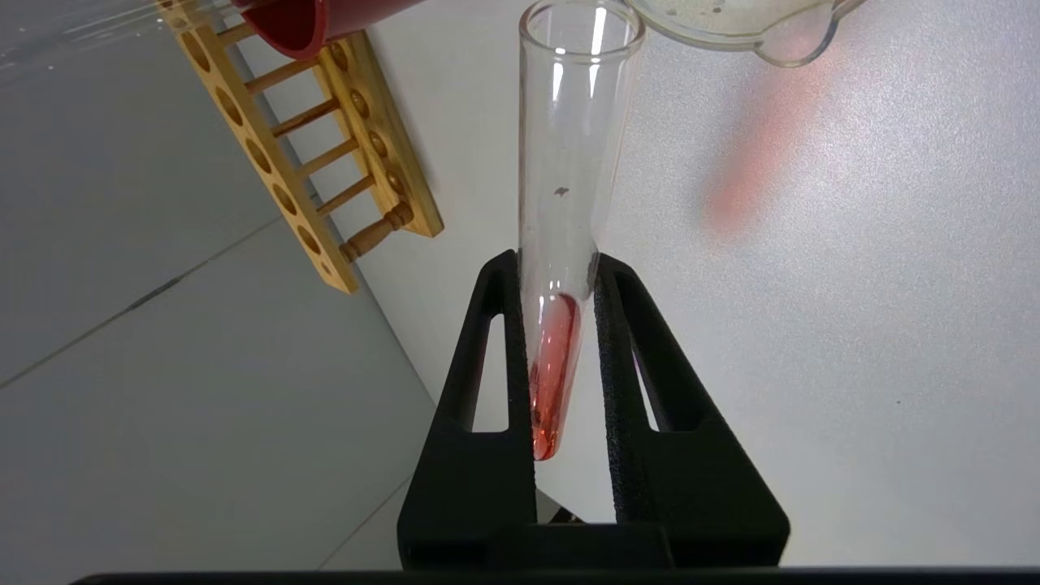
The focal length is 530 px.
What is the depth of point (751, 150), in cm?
18.7
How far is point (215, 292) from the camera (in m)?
0.504
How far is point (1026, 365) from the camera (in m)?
0.167
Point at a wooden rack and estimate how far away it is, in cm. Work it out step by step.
Pixel: (344, 70)
Edges: (245, 152), (380, 70)
Size in pixels = √((380 − 245)² + (152 − 70)²) = 158 px
Physical size ≈ 9.3 cm
Depth = focal length × physical size / size in pixels = 530 × 9.3 / 158 = 31.2 cm
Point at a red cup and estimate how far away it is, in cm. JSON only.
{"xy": [297, 25], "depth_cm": 19.1}
